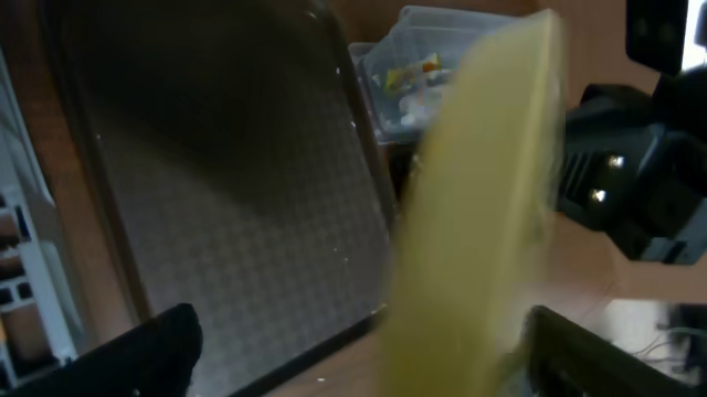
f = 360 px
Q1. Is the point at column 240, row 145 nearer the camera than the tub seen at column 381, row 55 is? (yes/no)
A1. yes

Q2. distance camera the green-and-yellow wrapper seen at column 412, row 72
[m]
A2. 0.489 m

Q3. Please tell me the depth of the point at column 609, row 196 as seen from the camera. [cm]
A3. 18.6 cm

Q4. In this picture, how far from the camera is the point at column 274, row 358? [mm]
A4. 354 mm

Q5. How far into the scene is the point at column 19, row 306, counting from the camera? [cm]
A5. 25.0 cm

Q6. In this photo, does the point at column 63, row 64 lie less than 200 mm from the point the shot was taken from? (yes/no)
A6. no

